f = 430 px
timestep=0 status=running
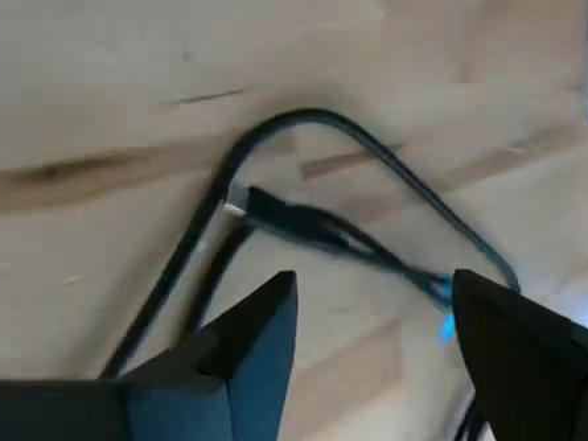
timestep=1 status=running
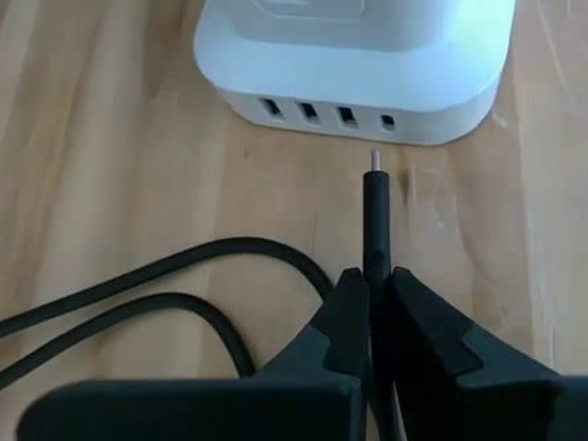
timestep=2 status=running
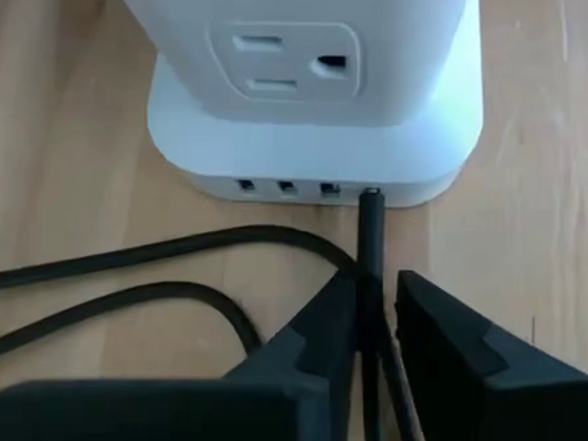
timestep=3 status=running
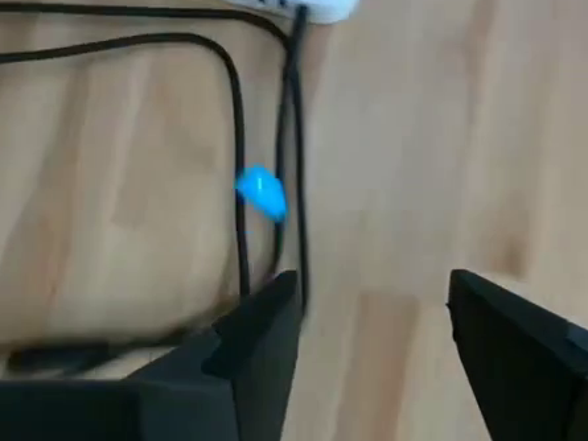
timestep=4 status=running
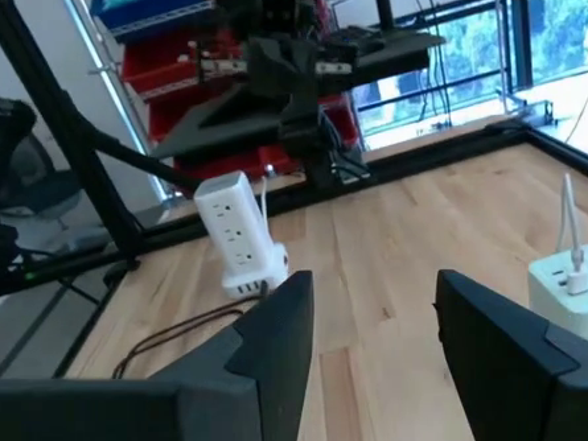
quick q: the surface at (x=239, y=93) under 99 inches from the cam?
yes

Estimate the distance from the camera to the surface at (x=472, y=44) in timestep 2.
4 inches

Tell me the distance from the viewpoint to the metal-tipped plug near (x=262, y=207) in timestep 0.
5 inches

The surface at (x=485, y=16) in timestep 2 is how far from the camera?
5 inches

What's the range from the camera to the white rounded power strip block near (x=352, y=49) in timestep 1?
4 inches

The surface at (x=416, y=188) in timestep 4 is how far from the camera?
27 inches

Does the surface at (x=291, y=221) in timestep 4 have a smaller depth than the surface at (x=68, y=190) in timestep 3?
no

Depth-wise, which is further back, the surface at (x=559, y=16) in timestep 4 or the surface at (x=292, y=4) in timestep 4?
the surface at (x=559, y=16) in timestep 4

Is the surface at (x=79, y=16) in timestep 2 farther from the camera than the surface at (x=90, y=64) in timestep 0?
yes

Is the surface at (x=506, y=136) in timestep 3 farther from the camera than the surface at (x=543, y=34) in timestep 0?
yes

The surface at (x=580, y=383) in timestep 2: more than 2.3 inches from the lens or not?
no

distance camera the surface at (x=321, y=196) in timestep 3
9 inches

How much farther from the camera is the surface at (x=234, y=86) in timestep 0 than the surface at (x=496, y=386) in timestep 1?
3 inches

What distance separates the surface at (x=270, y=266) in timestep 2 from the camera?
5 inches

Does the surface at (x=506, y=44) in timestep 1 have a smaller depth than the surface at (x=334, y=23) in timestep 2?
no

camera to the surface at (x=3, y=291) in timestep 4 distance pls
33 inches

